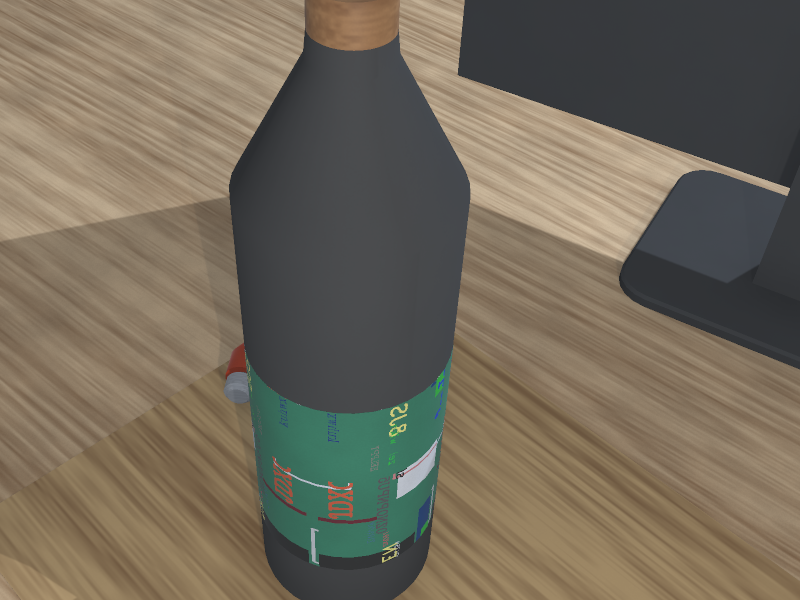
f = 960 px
Input: Depth order question: does the bottle near [348, 306] come after the surface at [728, 301] going away from the camera? True or false?
Output: False
Input: is the surface at [545, 111] behind the surface at [443, 389] depth-wise
True or false?
Output: True
Input: Could you work out the distance between the surface at [696, 283] and the bottle near [348, 306]? In inches, please.
Output: A string stretched from the surface at [696, 283] to the bottle near [348, 306] would measure 15.4 inches.
Input: What depth does the camera see the surface at [692, 197] at? In inches, please.
Output: The distance between the camera and the surface at [692, 197] comes out to 28.5 inches.
